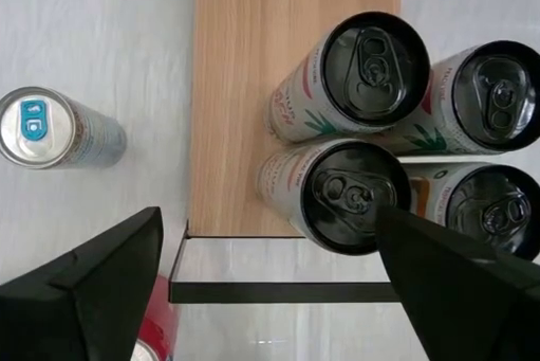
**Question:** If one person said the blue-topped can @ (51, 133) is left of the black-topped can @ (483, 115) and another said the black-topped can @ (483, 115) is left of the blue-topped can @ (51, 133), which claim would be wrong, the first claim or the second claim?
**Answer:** the second claim

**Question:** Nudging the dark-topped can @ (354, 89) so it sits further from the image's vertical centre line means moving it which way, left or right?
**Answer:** right

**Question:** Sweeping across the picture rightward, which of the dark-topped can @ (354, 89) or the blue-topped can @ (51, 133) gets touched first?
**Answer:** the blue-topped can

